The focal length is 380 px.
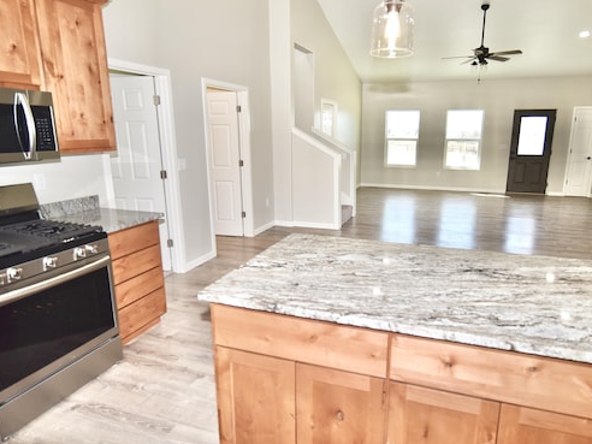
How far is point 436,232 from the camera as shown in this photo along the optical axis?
226 inches

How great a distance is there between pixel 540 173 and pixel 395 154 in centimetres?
375

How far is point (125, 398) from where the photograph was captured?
7.50 feet

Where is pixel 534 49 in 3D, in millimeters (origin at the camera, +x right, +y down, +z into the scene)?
(4823, -3470, 7187)

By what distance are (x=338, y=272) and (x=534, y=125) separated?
32.5 ft

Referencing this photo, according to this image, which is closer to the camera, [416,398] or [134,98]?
[416,398]

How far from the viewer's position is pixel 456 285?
1.40 metres

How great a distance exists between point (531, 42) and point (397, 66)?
9.40 ft

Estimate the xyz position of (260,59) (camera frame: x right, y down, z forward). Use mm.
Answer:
(-501, -2368, 5485)

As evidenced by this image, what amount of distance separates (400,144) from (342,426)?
9923 millimetres

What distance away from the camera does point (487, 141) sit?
9.49 meters

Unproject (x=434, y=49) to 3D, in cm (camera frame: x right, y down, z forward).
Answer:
(290, -357, 755)

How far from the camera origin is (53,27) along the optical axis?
2412mm

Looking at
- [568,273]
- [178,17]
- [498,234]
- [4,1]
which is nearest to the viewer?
[568,273]

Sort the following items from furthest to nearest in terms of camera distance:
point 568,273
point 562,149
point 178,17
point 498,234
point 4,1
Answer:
point 562,149, point 498,234, point 178,17, point 4,1, point 568,273

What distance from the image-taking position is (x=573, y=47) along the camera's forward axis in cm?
696

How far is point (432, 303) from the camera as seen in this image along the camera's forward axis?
1264 millimetres

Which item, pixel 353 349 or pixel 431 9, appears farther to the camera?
pixel 431 9

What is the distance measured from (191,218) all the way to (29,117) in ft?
7.38

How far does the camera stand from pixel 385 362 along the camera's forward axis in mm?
1226

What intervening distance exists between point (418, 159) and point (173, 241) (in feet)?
26.1

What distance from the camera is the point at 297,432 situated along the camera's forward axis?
1438 mm

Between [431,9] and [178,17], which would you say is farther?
[431,9]
